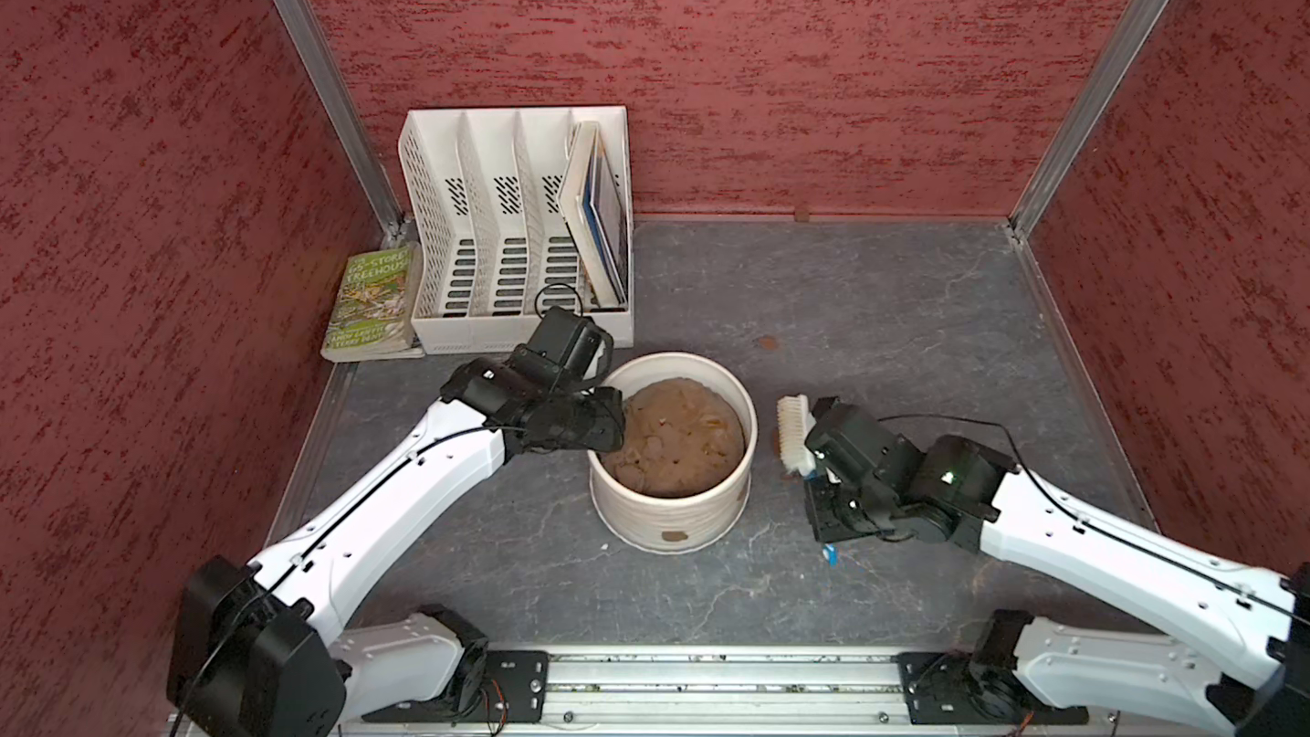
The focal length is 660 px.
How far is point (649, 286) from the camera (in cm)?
114.4
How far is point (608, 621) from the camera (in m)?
0.803
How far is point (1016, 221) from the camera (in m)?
1.258
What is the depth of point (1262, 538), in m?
0.761
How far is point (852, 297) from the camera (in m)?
1.130
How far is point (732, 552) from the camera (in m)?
0.856
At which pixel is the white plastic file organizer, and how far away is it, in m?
(491, 250), 1.176 m
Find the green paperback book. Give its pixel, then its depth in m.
(373, 317), 1.037 m
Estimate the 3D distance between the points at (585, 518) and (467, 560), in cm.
15.6
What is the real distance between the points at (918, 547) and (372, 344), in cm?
83.1
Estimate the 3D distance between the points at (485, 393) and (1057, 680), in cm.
59.3
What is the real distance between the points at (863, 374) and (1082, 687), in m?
0.502
